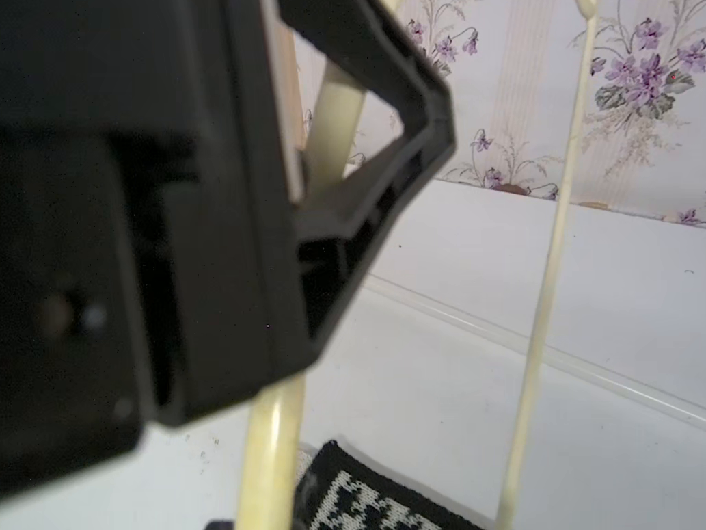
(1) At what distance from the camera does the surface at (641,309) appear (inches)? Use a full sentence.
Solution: The camera is separated from the surface at (641,309) by 18 inches.
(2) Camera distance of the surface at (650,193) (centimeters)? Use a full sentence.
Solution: From the viewpoint of this photo, the surface at (650,193) is 56 centimeters away.
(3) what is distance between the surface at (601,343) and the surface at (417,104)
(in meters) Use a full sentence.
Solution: The surface at (417,104) lies at a distance from the surface at (601,343) of about 0.39 meters.
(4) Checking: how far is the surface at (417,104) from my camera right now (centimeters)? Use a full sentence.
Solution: The surface at (417,104) has a depth from the camera of 10 centimeters.
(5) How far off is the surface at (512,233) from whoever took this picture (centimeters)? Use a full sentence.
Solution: From the lens, the surface at (512,233) is about 54 centimeters away.
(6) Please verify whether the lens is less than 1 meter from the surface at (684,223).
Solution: Yes.
